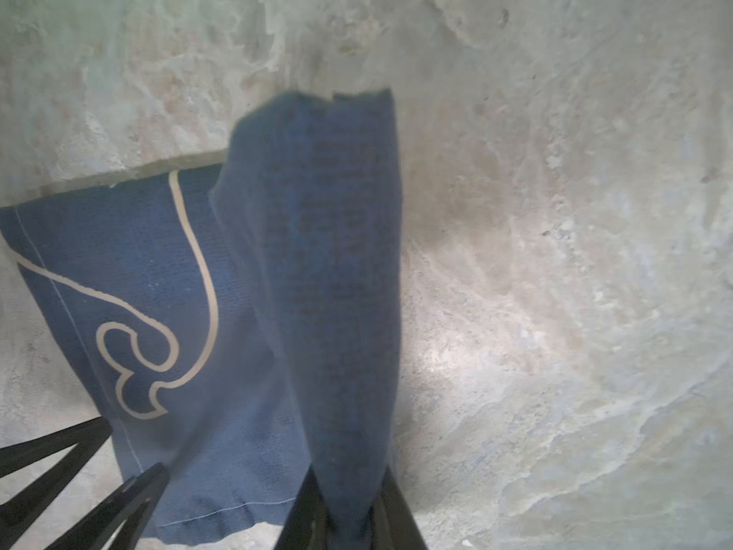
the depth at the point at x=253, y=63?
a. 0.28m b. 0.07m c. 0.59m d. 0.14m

d. 0.14m

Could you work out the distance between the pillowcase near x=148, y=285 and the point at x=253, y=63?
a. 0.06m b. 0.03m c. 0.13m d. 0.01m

c. 0.13m

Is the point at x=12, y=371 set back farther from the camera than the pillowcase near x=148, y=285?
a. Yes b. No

a. Yes

